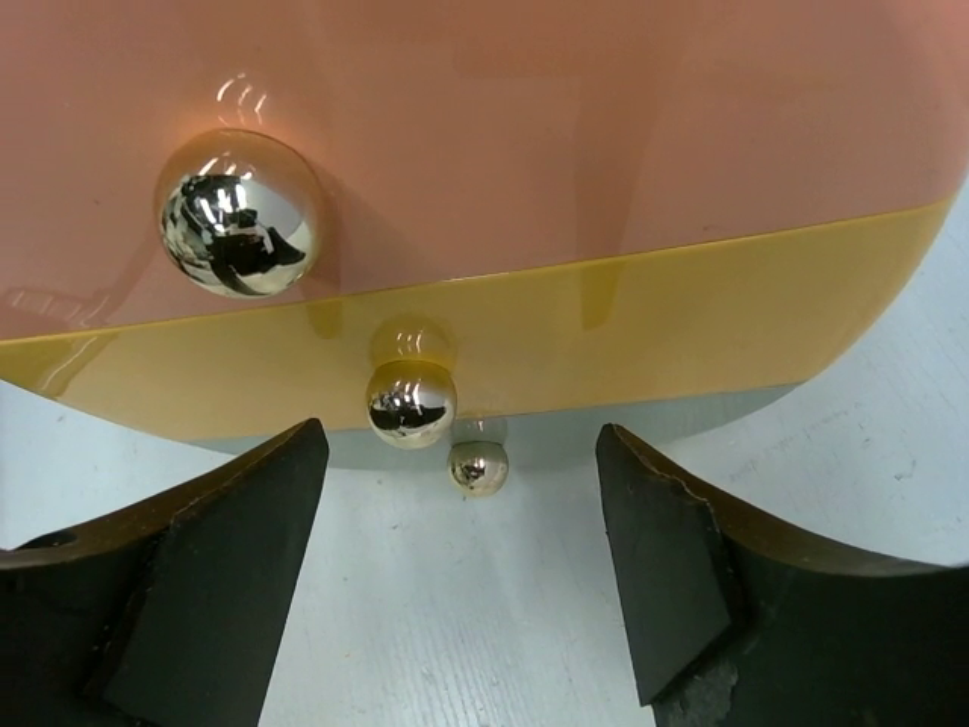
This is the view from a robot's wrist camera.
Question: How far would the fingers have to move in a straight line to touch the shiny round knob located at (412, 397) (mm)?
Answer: 18 mm.

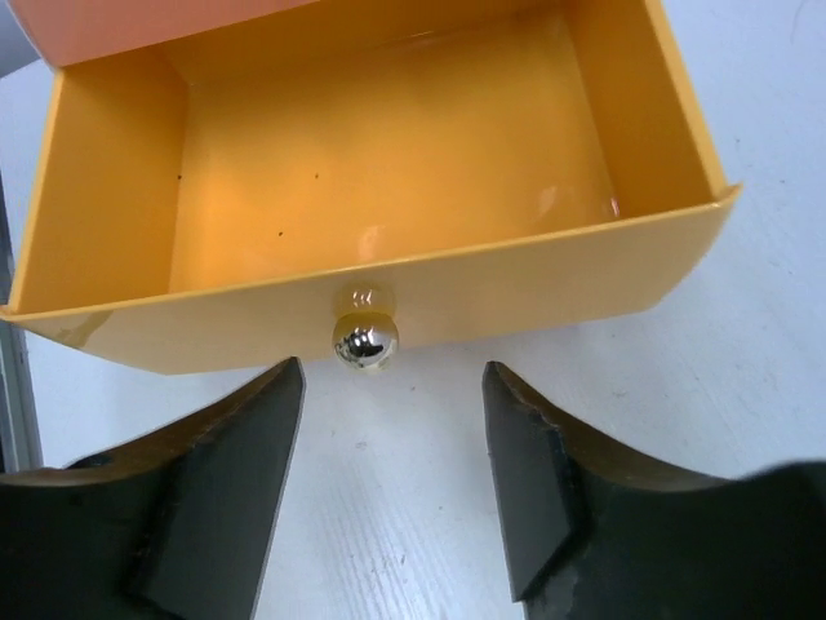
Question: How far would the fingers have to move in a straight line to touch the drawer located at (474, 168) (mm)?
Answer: 120 mm.

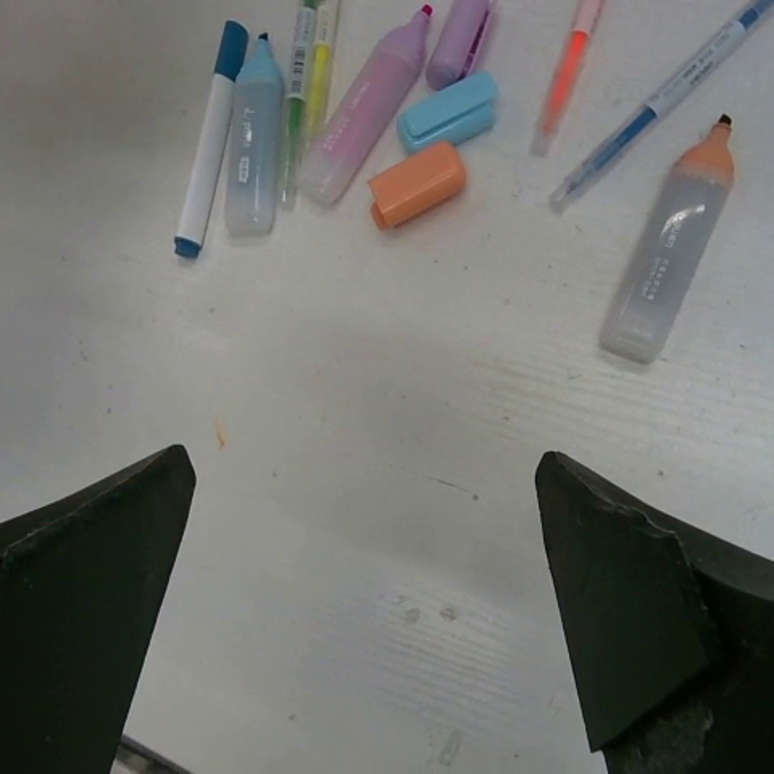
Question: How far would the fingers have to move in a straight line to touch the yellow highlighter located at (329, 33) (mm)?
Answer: 250 mm.

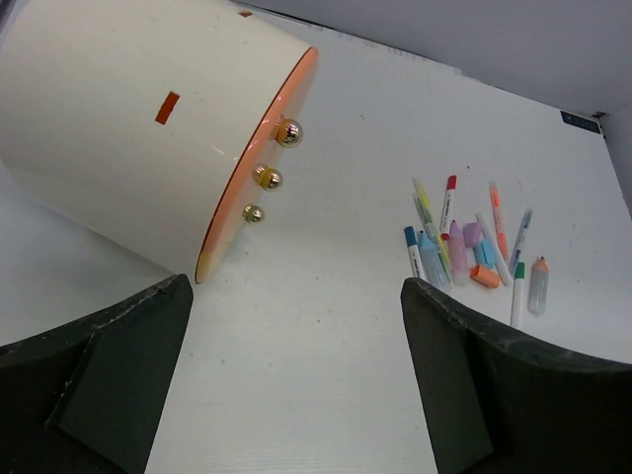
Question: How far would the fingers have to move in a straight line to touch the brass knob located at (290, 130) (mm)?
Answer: 184 mm.

